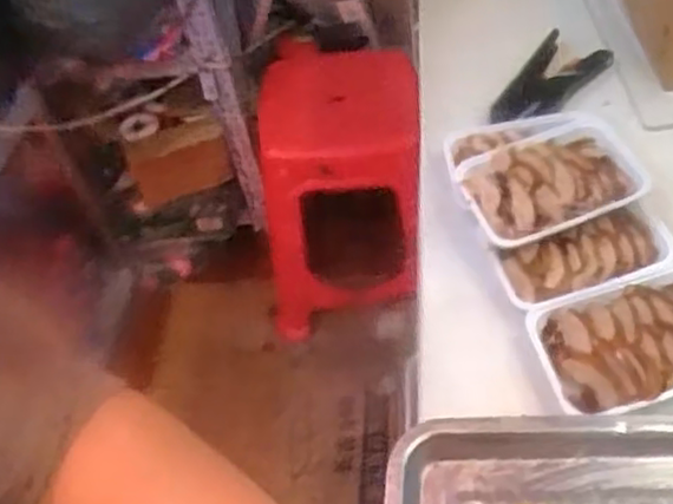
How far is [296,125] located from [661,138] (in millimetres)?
878

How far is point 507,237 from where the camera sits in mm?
695

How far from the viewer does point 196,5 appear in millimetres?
1347

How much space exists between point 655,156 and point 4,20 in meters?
1.03

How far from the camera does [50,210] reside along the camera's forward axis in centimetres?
162.8

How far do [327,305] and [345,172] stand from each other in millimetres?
273

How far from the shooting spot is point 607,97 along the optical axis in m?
0.85

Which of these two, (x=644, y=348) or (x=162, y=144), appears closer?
(x=644, y=348)

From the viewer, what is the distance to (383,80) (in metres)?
1.51

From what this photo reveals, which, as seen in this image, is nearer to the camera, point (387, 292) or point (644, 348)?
point (644, 348)

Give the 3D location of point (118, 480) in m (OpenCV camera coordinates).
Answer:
(-0.079, 0.085, 0.332)

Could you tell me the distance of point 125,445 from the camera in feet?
1.12

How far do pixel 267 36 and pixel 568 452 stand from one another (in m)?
1.29

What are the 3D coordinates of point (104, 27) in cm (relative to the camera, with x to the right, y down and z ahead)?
(-36.3, -36.4, 131.6)

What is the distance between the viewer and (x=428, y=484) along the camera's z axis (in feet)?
1.93

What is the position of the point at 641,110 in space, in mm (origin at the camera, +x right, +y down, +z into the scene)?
(340, -157, 831)

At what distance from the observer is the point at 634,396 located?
607mm

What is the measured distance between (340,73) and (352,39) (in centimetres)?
12.5

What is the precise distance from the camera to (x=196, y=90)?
5.034 feet

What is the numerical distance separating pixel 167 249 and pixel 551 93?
3.395 feet
